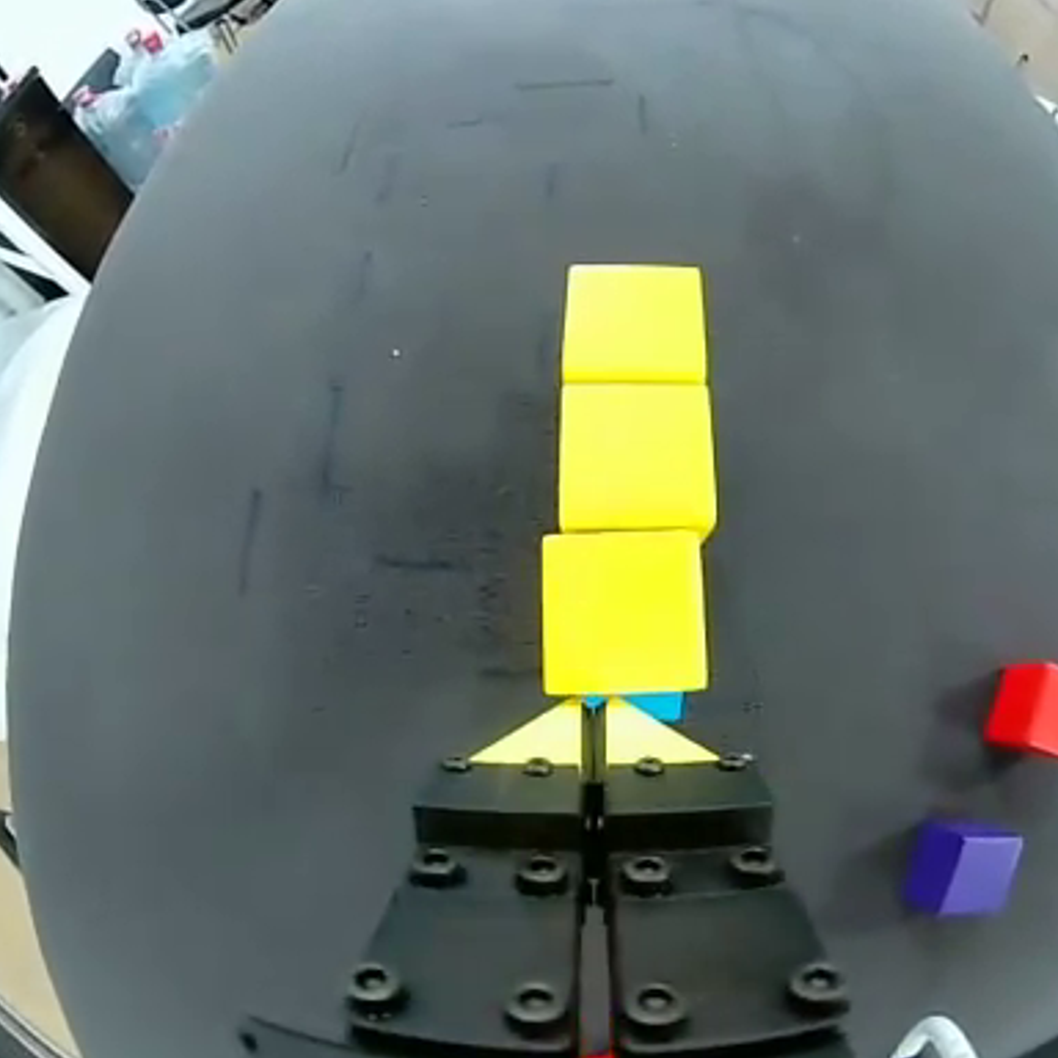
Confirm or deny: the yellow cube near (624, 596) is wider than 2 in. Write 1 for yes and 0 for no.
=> 0
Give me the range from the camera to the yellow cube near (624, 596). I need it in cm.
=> It's about 10.7 cm away.
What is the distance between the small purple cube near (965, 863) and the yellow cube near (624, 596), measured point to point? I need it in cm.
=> Estimated: 16.1 cm.
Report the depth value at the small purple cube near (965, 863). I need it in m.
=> I'd estimate 0.132 m.
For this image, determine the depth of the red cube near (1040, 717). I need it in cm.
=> 14.5 cm or so.
